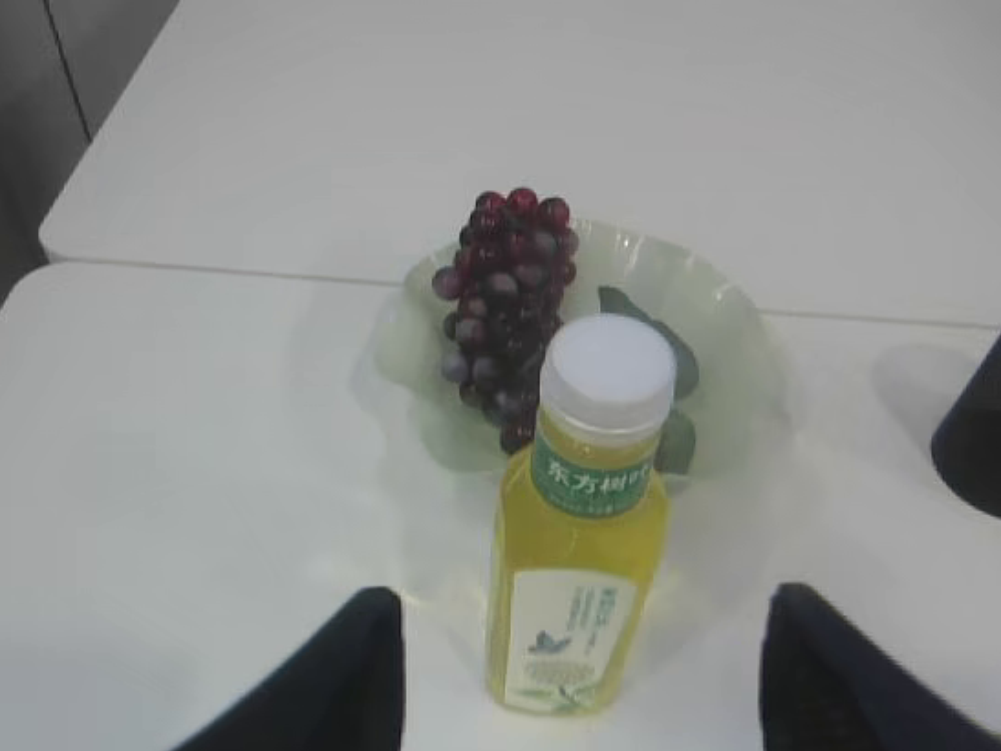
width of the bottle - 6 cm
the bottle range from camera - 28 cm
